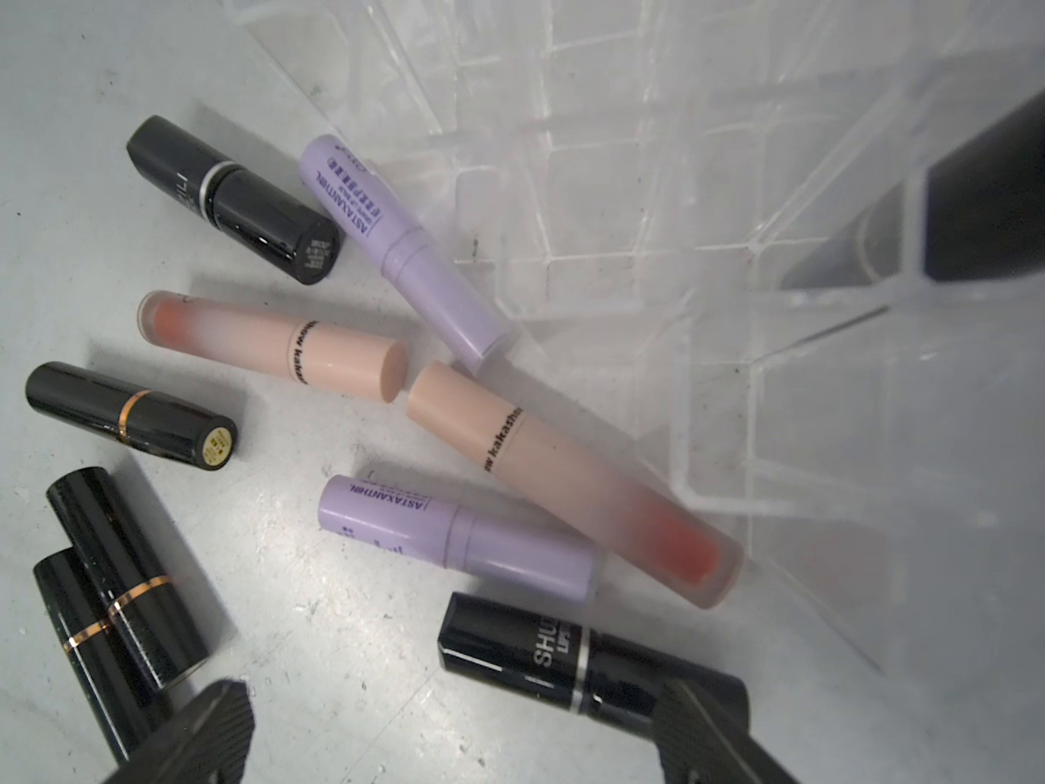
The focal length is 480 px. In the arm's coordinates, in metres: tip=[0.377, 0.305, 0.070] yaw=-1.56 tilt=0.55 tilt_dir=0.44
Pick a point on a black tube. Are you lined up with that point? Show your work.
Black tube: at (558, 657)
Going straight down, the gripper lands at: (486, 640)
Error right in the image ≈ 0.019 m
Error up in the image ≈ -0.003 m
Image right, in the arm's axes = (cos(yaw), sin(yaw)) = (cos(-1.56), sin(-1.56)) = (0.011, -1.000)
Image up, in the arm's axes = (-sin(yaw), cos(yaw)) = (1.000, 0.011)
Move = error right * image right + error up * image up = 0.019 * (0.011, -1.000) + (-0.003) * (1.000, 0.011) = (-0.003, -0.019) m
Target = tip + move = (0.377, 0.305) + (-0.003, -0.019) = (0.374, 0.286) m
Distance to move = sqrt((-0.003)^2 + (-0.019)^2) = 0.019 m
Lined up (within 0.02 m)? 0.019 < 0.02, so yes
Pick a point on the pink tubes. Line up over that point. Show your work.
Pink tubes: at (297, 352)
Going straight down, the gripper lands at: (486, 640)
Error right in the image ≈ -0.058 m
Error up in the image ≈ 0.075 m
Image right, in the arm's axes = (cos(yaw), sin(yaw)) = (cos(-1.56), sin(-1.56)) = (0.011, -1.000)
Image up, in the arm's axes = (-sin(yaw), cos(yaw)) = (1.000, 0.011)
Move = error right * image right + error up * image up = -0.058 * (0.011, -1.000) + 0.075 * (1.000, 0.011) = (0.074, 0.059) m
Target = tip + move = (0.377, 0.305) + (0.074, 0.059) = (0.451, 0.364) m
Distance to move = sqrt(0.074^2 + 0.059^2) = 0.095 m
Already lined up (within 0.02 m)? 0.095 >= 0.02, so no
